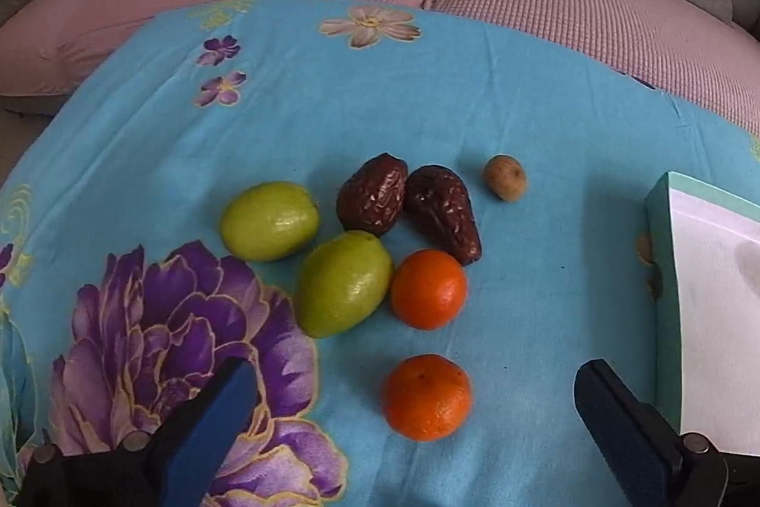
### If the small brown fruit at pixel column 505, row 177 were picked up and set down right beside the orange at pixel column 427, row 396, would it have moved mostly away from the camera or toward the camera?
Toward the camera

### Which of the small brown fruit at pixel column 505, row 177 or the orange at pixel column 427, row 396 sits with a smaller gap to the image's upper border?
The small brown fruit

